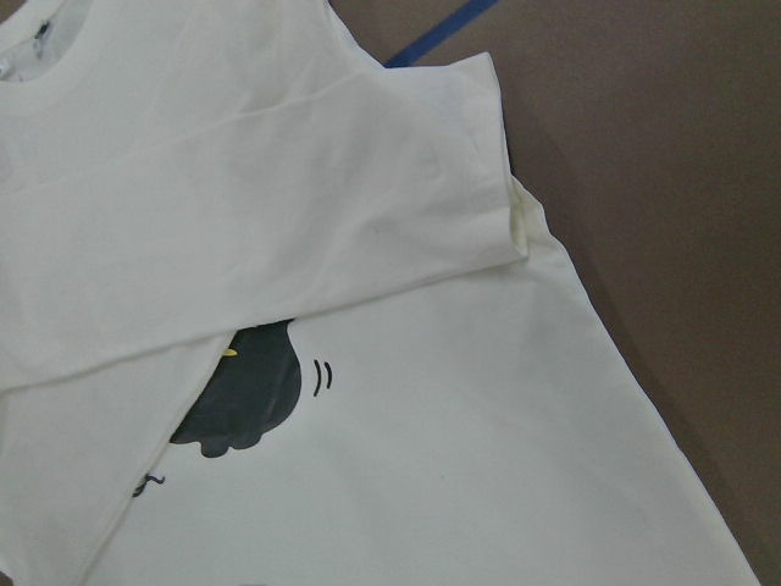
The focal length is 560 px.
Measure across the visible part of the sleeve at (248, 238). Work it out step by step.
Real size ≈ 13.3 cm
Endpoints: (219, 122), (270, 320)
Size in pixels = √((270 − 219)² + (320 − 122)²) = 204 px
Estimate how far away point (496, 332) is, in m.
0.297
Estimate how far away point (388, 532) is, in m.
0.319
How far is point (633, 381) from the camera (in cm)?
27.2
